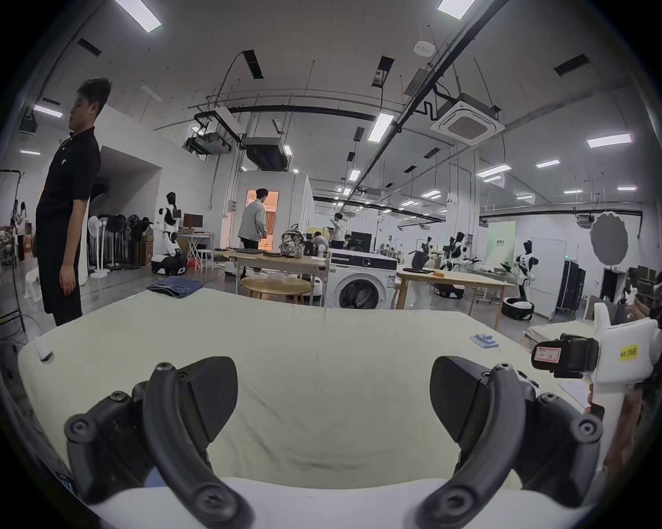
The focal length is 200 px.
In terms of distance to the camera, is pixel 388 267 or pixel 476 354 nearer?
pixel 476 354

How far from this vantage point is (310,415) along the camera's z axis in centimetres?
36.0

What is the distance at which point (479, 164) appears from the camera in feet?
18.789

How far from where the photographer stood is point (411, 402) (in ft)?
1.356

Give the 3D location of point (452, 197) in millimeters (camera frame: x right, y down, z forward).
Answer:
(4521, -2551, 6197)

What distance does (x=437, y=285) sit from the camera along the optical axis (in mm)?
4206

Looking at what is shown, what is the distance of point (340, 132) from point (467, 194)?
17.775 feet

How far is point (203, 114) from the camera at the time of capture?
3.078 meters

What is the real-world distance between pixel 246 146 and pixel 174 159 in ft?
6.829

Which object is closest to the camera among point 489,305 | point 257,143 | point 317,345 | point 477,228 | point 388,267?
point 317,345

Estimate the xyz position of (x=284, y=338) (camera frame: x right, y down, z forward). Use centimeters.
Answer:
(-17.8, 27.8, 70.3)

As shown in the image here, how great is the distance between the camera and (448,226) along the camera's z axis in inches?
251.87

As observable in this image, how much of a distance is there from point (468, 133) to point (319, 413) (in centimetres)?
433.7

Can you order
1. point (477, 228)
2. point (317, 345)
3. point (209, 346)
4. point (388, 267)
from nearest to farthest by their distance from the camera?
point (209, 346)
point (317, 345)
point (388, 267)
point (477, 228)

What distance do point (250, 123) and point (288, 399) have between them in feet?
24.525

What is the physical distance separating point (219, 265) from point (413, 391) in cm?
507.0

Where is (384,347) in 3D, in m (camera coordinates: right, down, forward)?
(0.210, 0.325, 0.716)

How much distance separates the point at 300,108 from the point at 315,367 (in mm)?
4520

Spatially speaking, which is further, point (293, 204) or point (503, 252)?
point (293, 204)

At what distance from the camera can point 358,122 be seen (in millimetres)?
5786

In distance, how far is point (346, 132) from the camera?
21.796ft

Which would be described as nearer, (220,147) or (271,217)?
(220,147)

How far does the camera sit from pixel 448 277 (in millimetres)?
1771
